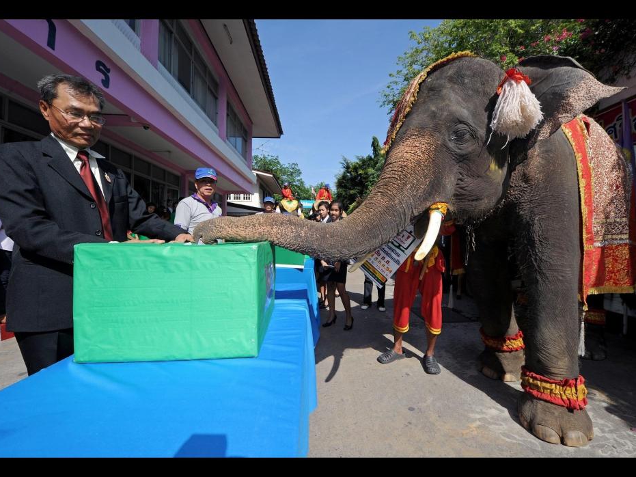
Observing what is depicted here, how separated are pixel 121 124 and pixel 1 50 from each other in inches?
83.6

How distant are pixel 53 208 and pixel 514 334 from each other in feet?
11.7

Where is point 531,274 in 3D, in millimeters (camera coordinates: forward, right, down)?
(2080, 1501, 253)

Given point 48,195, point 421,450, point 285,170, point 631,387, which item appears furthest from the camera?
point 285,170

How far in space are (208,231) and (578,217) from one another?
2444 mm

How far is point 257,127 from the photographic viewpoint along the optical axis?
49.1 ft

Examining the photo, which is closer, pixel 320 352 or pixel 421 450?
pixel 421 450

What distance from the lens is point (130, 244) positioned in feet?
4.27

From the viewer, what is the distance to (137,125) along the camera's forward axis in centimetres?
539

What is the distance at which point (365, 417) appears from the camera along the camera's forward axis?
2.20 m

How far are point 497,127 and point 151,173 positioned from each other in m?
8.74

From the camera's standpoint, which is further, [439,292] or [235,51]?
[235,51]

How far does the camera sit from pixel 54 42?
308cm

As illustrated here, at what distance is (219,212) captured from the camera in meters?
4.65

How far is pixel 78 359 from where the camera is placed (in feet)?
4.29

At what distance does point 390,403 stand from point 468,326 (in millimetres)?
2568

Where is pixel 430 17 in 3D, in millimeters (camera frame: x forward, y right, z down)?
(1175, 443, -873)

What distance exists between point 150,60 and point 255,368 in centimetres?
614

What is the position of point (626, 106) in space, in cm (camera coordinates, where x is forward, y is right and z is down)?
(334, 349, -149)

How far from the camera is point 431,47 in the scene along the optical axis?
538 inches

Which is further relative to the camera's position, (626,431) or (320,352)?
(320,352)

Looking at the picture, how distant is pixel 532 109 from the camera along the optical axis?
176 centimetres

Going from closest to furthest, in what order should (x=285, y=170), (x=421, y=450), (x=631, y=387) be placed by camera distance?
(x=421, y=450) < (x=631, y=387) < (x=285, y=170)
